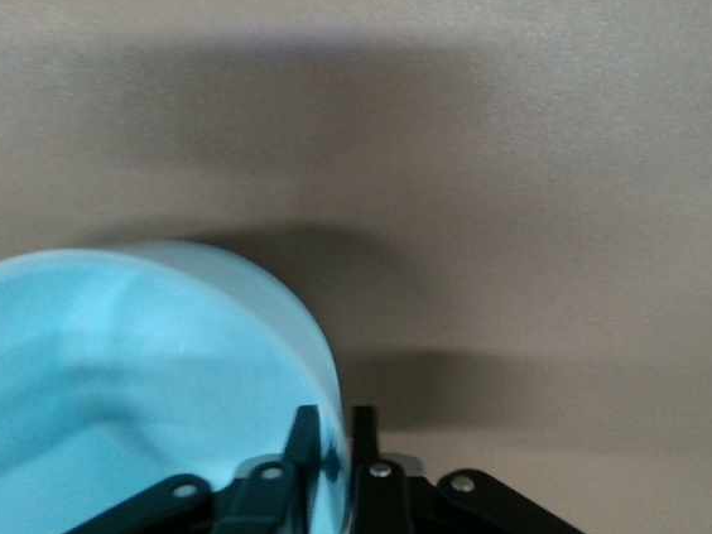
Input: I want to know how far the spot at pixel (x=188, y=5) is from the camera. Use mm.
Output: 127 mm
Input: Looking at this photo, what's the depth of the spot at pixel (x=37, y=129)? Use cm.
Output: 14.3 cm
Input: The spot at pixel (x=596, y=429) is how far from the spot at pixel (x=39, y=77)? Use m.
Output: 0.200 m
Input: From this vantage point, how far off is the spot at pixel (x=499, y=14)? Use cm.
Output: 12.0 cm
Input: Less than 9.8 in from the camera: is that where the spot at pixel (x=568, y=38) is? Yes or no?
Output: yes
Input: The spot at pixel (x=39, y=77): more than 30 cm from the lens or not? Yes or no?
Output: no
